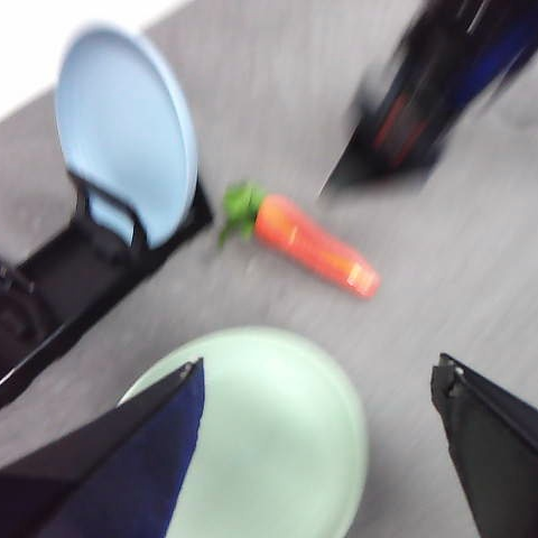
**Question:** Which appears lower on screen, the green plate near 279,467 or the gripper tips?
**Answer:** the green plate near 279,467

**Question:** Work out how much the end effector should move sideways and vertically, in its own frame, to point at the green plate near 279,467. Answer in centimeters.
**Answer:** left by 3.1, down by 20.2

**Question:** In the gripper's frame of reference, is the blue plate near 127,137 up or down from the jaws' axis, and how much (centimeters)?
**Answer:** up by 1.9

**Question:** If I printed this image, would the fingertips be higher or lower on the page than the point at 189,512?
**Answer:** higher

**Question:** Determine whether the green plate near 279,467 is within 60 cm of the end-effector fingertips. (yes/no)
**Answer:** yes

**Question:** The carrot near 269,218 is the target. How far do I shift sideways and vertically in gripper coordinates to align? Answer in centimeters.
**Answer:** left by 4.9, down by 5.2

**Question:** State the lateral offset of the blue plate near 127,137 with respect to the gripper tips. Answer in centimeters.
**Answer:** left by 18.8

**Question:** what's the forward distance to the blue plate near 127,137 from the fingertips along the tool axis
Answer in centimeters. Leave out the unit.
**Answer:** 39.4

